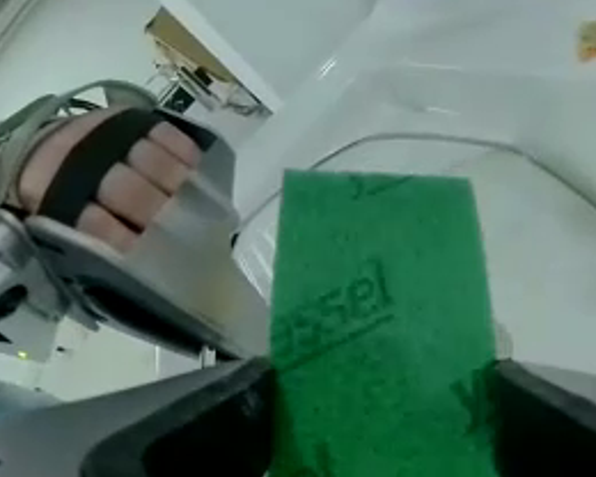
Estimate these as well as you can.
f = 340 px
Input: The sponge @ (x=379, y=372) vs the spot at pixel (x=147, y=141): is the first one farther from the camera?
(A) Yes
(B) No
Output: B
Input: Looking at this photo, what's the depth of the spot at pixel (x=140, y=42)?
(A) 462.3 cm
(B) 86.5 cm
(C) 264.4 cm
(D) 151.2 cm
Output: C
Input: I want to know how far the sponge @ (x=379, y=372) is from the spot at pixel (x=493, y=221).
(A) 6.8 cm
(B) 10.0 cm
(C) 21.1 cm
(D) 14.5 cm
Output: C
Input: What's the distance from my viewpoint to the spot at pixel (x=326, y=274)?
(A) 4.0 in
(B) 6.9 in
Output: A
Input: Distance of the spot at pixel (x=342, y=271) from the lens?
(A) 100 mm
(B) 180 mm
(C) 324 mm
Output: A
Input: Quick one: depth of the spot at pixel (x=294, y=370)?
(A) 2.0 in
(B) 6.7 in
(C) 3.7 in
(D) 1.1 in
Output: C
